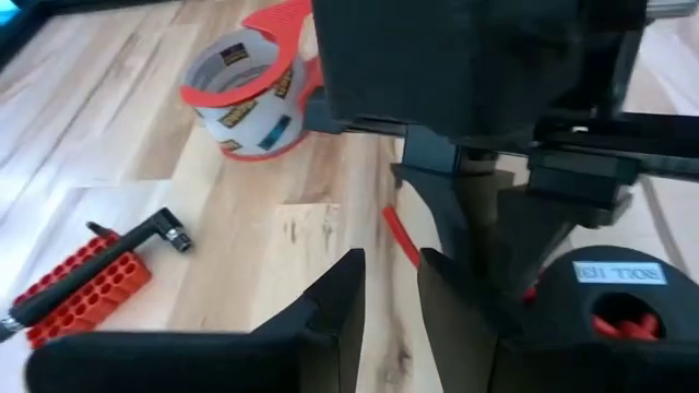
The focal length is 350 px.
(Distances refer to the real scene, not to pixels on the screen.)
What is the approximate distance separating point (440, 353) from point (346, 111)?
61 mm

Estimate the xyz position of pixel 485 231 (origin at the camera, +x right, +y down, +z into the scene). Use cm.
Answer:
(5.1, 1.2, 13.5)

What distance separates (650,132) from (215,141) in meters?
0.27

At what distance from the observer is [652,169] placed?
9.7 cm

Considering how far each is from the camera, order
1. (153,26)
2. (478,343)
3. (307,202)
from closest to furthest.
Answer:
(478,343) < (307,202) < (153,26)

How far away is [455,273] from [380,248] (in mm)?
127

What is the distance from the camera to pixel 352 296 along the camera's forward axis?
69 millimetres

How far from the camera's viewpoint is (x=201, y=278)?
0.702 ft

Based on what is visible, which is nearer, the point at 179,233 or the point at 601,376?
the point at 601,376

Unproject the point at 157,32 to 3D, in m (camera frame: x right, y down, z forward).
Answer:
(-0.219, -0.189, 0.394)

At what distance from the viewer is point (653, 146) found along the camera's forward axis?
3.70 inches

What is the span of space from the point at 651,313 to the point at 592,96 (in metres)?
0.10

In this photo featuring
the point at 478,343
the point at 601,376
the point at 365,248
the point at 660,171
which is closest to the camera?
the point at 601,376

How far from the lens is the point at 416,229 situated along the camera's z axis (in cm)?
21.0

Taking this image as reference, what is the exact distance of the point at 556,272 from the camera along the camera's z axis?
15.1 cm

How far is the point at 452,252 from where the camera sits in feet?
0.45

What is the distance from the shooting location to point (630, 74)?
106 millimetres

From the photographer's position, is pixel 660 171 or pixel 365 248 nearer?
pixel 660 171

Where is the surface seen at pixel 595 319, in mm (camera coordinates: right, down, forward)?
(96, 47, 138)

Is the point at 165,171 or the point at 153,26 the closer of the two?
the point at 165,171

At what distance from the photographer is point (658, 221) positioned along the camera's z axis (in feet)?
0.62

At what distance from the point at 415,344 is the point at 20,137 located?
39.2 centimetres

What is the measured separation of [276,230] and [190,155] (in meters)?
0.11
